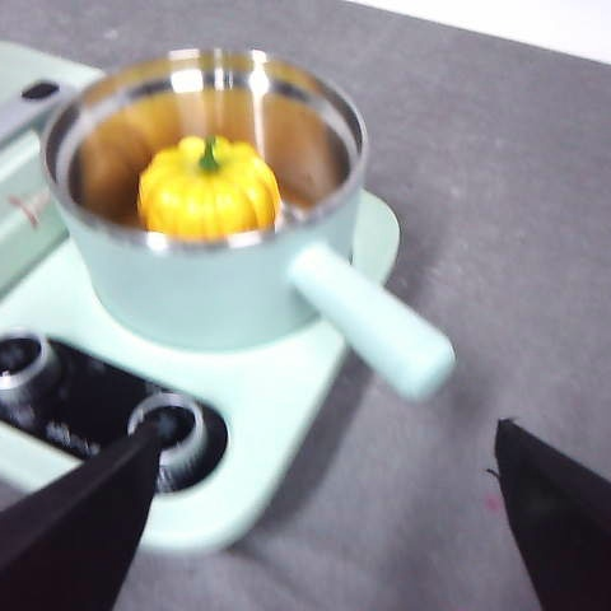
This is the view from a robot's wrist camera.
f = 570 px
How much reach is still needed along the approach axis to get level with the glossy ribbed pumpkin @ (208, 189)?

around 211 mm

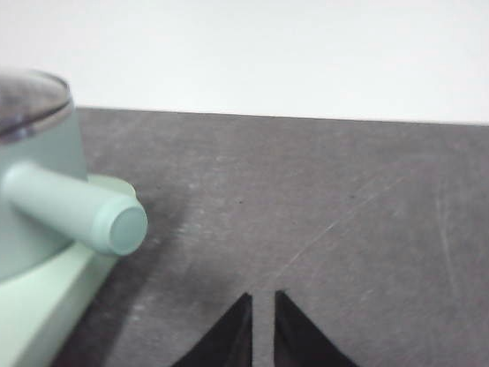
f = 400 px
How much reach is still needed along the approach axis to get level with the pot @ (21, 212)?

around 112 mm

